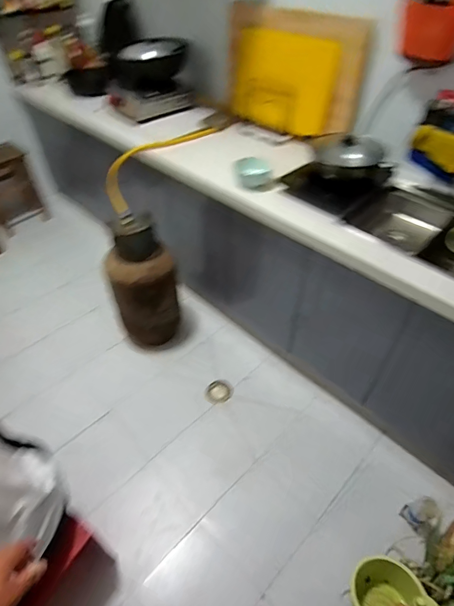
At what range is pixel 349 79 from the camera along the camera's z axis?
144.6 centimetres

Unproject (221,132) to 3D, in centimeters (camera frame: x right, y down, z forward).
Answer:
(-2.5, -81.4, 176.3)

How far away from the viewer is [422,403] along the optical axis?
4.466 feet

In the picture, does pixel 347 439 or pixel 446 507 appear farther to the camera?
pixel 347 439

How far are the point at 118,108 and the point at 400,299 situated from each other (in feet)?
5.270

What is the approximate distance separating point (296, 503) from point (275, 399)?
1.494 ft

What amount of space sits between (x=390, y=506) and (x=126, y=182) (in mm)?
1916

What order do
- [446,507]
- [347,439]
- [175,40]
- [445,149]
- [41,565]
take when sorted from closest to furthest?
[41,565] < [445,149] < [446,507] < [347,439] < [175,40]

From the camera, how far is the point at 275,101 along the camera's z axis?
5.401 feet

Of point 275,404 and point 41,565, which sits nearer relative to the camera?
point 41,565

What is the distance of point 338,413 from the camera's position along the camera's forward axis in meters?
1.635

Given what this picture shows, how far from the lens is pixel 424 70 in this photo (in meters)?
1.258

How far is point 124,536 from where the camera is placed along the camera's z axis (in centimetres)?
132.3

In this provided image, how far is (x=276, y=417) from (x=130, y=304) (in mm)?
821

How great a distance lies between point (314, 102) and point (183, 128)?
29.33 inches

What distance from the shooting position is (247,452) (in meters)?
1.521

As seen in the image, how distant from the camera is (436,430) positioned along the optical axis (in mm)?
1344

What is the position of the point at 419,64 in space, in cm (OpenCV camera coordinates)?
(66.2, -81.9, 126.8)

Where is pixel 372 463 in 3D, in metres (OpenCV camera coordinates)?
(0.583, 0.644, 1.481)

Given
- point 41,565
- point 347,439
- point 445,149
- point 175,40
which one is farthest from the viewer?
point 175,40

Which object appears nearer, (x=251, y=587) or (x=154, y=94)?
(x=251, y=587)

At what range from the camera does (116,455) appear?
1512 millimetres

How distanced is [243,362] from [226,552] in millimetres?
827
